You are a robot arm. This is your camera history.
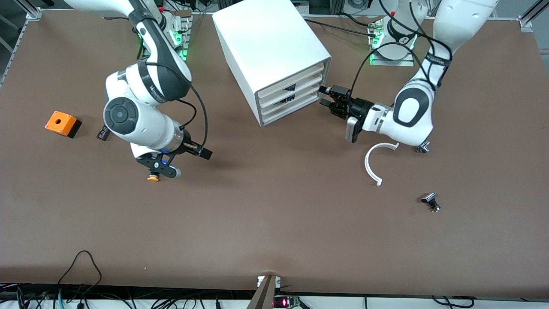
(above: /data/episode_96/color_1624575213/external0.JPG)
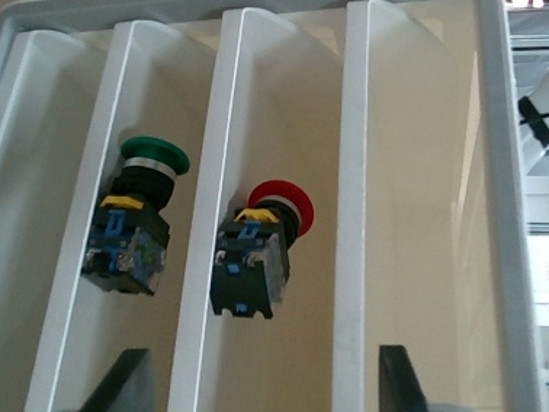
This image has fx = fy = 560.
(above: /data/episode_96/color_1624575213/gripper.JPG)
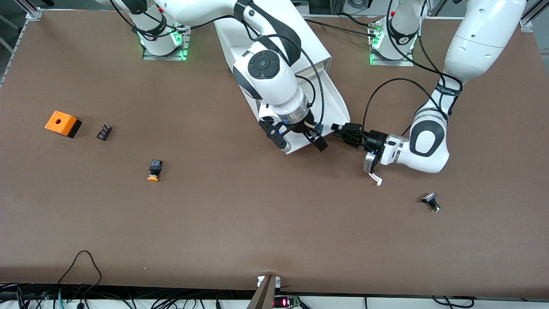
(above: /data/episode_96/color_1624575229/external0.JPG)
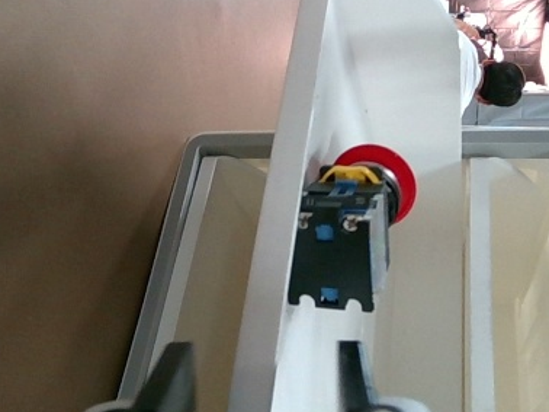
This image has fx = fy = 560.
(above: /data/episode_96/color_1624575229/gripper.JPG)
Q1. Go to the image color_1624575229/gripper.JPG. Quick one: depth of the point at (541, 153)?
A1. 37.5 centimetres

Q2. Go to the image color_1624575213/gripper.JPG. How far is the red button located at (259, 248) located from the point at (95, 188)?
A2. 8.7 centimetres

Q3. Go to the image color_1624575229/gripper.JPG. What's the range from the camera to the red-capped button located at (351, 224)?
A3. 19.0 centimetres

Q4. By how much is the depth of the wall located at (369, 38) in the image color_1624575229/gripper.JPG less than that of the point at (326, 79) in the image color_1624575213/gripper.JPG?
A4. 6.1 centimetres

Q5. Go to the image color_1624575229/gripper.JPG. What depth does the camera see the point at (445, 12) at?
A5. 28.3 centimetres

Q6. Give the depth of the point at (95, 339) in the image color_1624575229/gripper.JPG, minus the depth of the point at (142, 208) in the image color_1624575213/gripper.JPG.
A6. 6.3 centimetres

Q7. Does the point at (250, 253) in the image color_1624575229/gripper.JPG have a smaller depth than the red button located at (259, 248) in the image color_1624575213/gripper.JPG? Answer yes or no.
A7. No

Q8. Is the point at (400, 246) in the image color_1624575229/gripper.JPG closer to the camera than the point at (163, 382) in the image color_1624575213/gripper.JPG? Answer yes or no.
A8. No

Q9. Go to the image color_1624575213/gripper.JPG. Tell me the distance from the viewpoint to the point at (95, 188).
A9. 27.8 centimetres

